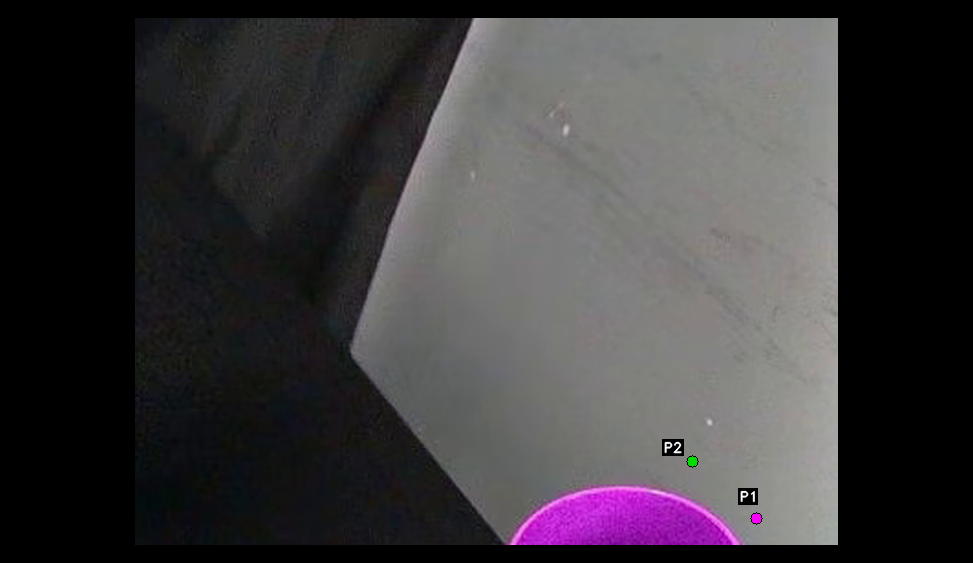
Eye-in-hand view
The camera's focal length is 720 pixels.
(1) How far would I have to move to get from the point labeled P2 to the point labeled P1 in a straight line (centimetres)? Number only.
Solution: 8.2
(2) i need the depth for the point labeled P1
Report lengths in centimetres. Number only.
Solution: 65.1
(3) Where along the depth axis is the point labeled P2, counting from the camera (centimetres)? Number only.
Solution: 69.7
